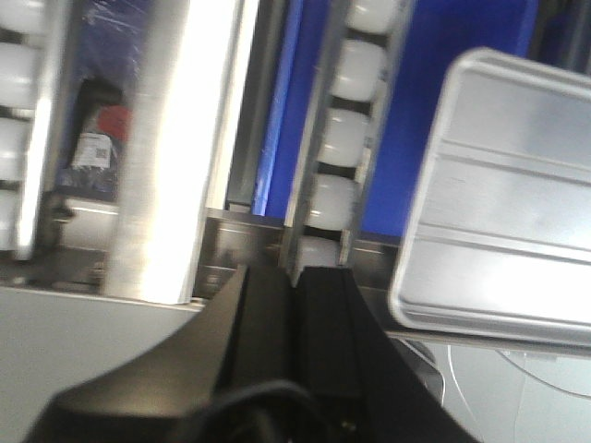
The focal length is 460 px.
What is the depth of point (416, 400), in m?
0.07
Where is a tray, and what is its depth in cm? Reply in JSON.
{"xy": [508, 194], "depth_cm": 24.6}
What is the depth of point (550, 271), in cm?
25.5
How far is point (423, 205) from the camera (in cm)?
23.9
